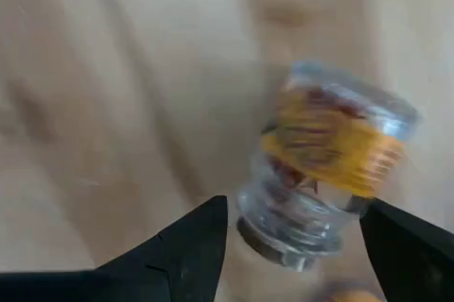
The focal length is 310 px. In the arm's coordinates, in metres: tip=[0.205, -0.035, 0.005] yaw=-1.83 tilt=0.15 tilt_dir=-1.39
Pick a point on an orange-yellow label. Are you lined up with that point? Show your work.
Orange-yellow label: pixel (324, 141)
Spot straight below the gripper: (296, 209)
Error right in the image ≈ 0.006 m
Error up in the image ≈ 0.027 m
Image right, in the arm's axes = (cos(yaw), sin(yaw)) = (cos(-1.83), sin(-1.83)) = (-0.256, -0.967)
Image up, in the arm's axes = (-sin(yaw), cos(yaw)) = (0.967, -0.256)
Move = error right × image right + error up × image up = 0.006 × (-0.256, -0.967) + 0.027 × (0.967, -0.256) = (0.025, -0.013) m
New position = tip + move = (0.205, -0.035) + (0.025, -0.013) = (0.230, -0.048) m
Length of the move = √(0.025² + (-0.013)²) = 0.028 m
Lined up (within 0.02 m)? 0.028 ≥ 0.02, so no
